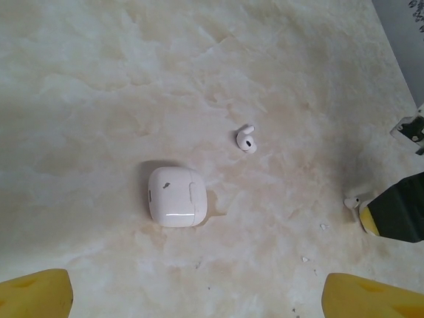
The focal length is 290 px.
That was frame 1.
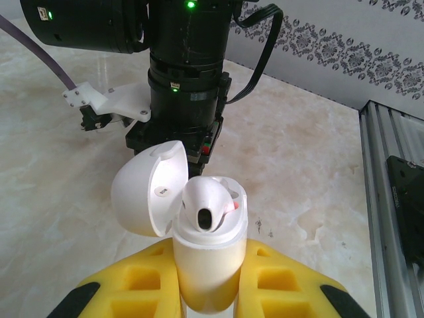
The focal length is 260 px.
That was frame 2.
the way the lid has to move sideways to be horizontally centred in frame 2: right.
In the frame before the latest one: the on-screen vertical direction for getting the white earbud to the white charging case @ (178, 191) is down
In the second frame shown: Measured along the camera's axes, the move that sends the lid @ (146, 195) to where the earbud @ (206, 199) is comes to 1.4 centimeters right, 0.1 centimeters down and 0.2 centimeters forward.
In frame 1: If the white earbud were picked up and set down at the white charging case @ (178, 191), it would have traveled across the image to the left.
